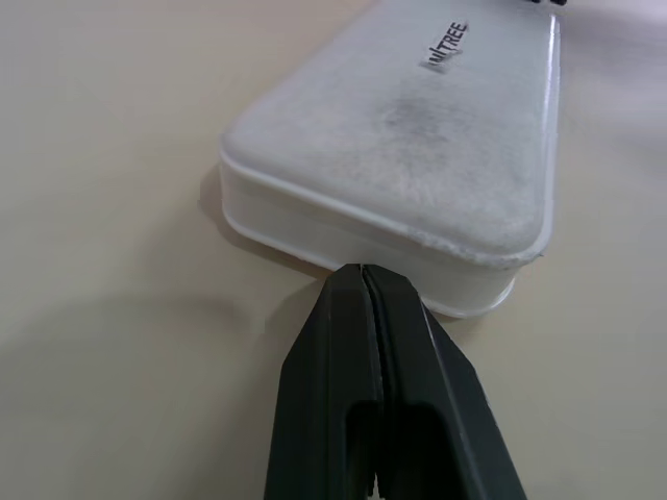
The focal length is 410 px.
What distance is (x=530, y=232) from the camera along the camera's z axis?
3.45 inches

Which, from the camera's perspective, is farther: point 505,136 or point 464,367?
point 505,136

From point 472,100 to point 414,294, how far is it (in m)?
0.075

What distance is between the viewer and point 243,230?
108 millimetres

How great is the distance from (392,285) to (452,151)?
4.5 cm

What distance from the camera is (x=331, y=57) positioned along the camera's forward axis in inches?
5.11

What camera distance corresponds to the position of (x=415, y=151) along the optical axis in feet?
0.335

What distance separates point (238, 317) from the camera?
10.2 centimetres

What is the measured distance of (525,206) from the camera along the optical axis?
0.305ft

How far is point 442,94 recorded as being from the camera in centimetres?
12.2

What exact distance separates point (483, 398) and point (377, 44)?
123 mm

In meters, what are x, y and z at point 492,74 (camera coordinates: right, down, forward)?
(0.053, -0.060, 0.137)

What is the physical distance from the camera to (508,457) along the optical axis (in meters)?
0.054

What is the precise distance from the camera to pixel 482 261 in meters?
0.085

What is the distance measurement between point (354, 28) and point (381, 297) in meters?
0.116

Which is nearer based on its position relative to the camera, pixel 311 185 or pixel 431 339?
pixel 431 339

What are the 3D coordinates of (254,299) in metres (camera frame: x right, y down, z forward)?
(-0.020, 0.012, 0.106)

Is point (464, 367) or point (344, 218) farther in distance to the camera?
point (344, 218)

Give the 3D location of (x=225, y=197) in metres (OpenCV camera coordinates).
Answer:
(-0.027, -0.014, 0.105)

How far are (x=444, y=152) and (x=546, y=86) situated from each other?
0.065 meters

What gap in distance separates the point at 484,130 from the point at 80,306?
114 millimetres
